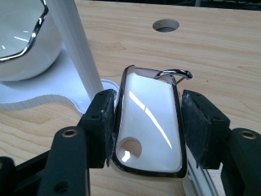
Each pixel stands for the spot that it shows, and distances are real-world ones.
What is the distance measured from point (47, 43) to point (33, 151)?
0.130m

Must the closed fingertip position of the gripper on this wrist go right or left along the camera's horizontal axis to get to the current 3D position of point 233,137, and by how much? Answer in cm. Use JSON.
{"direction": "right", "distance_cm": 2.8}

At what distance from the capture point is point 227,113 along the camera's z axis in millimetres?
197

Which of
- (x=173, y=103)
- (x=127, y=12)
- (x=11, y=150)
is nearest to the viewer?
(x=173, y=103)

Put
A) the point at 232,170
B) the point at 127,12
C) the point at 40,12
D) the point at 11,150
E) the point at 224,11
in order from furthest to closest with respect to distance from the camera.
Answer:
1. the point at 127,12
2. the point at 224,11
3. the point at 40,12
4. the point at 11,150
5. the point at 232,170

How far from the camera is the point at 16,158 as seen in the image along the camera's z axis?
19.6 cm

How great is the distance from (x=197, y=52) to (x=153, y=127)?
224 millimetres

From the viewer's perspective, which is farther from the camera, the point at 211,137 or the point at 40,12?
the point at 40,12

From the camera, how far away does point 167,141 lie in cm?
8.1

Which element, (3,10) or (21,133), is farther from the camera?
(3,10)

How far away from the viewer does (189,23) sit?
329 millimetres

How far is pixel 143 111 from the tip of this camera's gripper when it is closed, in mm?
23

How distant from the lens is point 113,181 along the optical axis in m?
0.167

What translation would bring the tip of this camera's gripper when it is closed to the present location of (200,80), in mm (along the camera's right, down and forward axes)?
(82, -30, 121)

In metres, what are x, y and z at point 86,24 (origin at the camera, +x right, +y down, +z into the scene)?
(-0.095, -0.158, 0.380)

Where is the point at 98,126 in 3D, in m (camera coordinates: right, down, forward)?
(-0.013, 0.011, 0.072)

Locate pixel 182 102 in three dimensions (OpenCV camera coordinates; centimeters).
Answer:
(3.0, 0.3, 10.1)

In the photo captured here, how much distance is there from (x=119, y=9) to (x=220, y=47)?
243 millimetres

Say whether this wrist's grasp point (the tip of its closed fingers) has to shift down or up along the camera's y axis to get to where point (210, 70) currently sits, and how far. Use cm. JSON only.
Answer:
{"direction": "up", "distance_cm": 4.6}

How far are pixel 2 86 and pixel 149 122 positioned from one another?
0.862 ft

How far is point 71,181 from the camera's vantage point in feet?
0.158

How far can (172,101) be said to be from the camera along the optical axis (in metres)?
0.095

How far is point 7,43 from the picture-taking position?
10.74 inches

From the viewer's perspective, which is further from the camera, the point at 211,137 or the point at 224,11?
the point at 224,11

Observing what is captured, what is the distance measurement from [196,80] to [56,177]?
21.9 centimetres

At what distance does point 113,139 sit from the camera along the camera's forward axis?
8.4 centimetres
